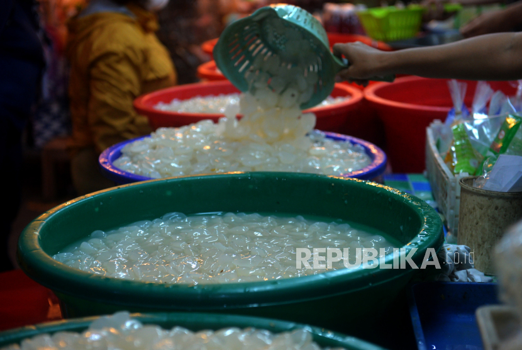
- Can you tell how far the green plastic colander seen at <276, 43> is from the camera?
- 1.27 m.
